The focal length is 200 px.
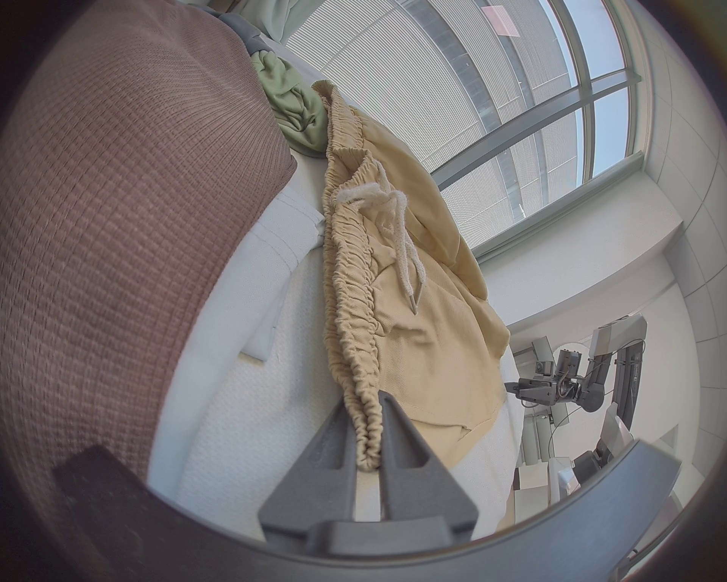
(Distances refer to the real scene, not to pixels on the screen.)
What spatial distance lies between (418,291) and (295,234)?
0.111 meters

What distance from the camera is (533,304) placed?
4.928ft

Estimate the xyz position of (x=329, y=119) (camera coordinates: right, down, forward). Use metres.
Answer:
(-0.029, -0.145, 0.131)

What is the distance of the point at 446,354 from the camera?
0.162m

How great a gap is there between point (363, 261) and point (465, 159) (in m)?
1.530

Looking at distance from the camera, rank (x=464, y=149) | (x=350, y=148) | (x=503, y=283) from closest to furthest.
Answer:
1. (x=350, y=148)
2. (x=464, y=149)
3. (x=503, y=283)

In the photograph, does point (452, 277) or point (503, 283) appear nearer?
point (452, 277)

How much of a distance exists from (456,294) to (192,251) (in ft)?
0.839

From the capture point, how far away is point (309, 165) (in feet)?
0.456

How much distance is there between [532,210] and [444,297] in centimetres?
219.7

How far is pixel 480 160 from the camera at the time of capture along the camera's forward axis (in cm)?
106.5

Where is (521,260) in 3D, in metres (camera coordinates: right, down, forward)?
(1.578, -0.309, 1.612)

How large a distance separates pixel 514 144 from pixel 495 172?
10.71 inches

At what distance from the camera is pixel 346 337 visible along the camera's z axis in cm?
7.8

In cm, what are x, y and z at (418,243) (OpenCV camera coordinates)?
(6.2, -5.4, 21.3)

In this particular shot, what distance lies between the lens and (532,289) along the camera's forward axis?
1522mm

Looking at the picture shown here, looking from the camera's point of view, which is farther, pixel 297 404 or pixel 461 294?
pixel 461 294

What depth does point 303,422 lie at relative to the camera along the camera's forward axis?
0.210 ft

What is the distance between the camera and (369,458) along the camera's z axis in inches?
2.15

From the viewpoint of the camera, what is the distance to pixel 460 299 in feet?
0.801

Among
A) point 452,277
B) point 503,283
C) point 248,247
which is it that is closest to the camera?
point 248,247

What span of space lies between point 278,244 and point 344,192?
2.38 inches

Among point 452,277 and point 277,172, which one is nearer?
point 277,172
